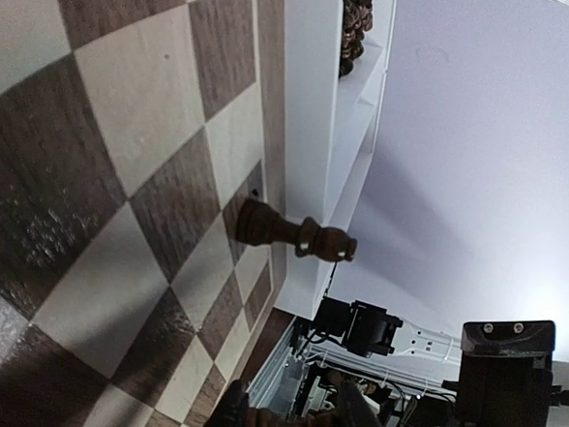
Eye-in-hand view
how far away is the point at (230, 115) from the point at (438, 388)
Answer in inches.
Approximately 34.9 in.

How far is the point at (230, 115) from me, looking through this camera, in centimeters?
The point at (230, 115) sits about 9.0 cm away.

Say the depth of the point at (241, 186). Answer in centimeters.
Looks like 11.0 cm.

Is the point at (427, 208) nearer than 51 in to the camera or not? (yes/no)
yes

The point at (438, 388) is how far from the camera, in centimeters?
The depth is 70.3 cm.

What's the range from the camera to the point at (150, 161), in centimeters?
I'd say 6.3 cm.

